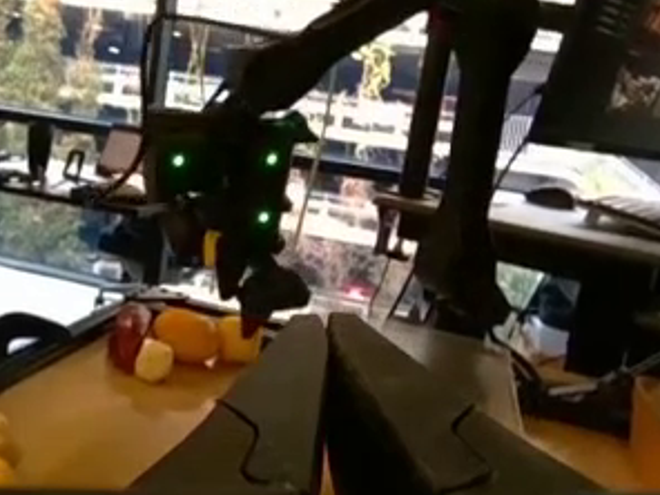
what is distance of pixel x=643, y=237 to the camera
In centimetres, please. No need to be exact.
Estimated at 114 centimetres.

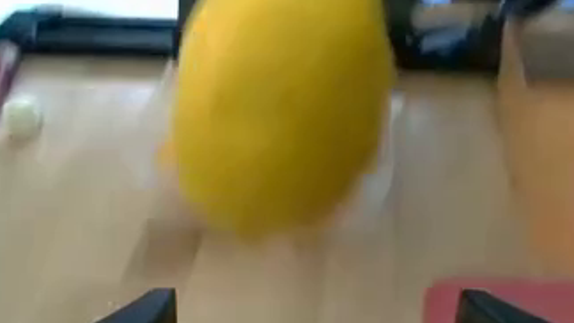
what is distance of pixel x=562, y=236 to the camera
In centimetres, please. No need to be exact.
Estimated at 42 centimetres.

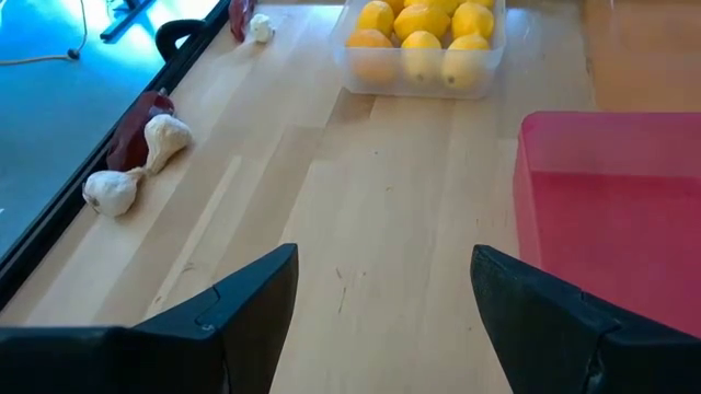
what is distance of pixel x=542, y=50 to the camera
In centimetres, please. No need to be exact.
Estimated at 43 centimetres.

